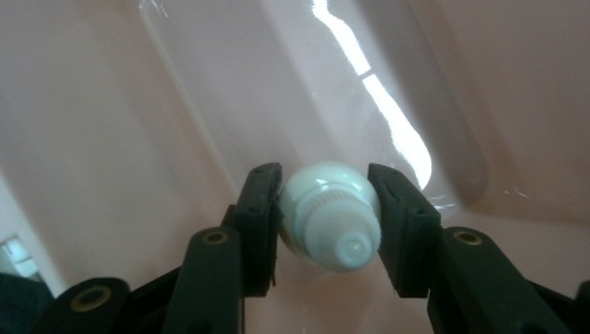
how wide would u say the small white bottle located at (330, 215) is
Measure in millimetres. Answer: roughly 27 mm
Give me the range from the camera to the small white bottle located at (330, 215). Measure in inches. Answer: roughly 2.9 in
